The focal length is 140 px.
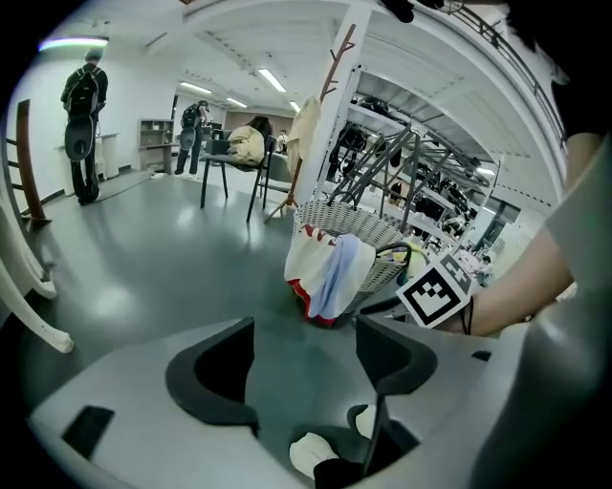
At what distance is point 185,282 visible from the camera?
528 millimetres

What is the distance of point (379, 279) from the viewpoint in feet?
1.164

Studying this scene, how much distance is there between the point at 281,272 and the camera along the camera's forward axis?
29.69 inches

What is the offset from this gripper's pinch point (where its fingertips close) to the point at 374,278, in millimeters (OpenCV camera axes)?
(171, 31, 238)

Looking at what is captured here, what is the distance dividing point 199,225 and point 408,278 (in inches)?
45.82

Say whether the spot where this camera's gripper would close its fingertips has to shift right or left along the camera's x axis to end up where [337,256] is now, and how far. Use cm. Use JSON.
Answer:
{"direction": "right", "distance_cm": 5.6}

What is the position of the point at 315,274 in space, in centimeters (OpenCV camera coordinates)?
(2.2, 6.3, 30.8)

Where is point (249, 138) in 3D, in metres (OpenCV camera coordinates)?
(-0.386, -0.747, 0.830)

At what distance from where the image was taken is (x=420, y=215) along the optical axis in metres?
1.865

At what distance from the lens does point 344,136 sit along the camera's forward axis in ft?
3.672

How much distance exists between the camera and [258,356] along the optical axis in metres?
0.402

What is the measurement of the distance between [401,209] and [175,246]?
2437mm

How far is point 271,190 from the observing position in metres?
1.776

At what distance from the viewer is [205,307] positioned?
479mm

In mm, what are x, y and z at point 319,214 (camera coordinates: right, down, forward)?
(62, -130, 592)

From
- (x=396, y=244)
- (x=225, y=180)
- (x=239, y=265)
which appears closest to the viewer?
(x=396, y=244)

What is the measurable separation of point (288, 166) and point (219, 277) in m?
1.004

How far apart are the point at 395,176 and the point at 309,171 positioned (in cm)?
75.3

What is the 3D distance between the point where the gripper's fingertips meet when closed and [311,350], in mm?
489

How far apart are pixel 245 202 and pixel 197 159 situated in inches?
96.60

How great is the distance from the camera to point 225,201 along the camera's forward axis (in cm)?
127.2

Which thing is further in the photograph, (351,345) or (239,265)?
(239,265)

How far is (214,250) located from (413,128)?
1.210 metres

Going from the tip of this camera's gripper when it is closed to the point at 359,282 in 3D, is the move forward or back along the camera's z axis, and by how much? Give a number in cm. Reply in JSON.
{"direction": "forward", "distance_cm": 18.9}

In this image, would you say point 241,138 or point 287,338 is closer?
point 287,338

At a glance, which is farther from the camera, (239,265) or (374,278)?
(239,265)

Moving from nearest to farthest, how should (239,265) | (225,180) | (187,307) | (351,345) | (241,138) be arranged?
(187,307) → (351,345) → (239,265) → (241,138) → (225,180)
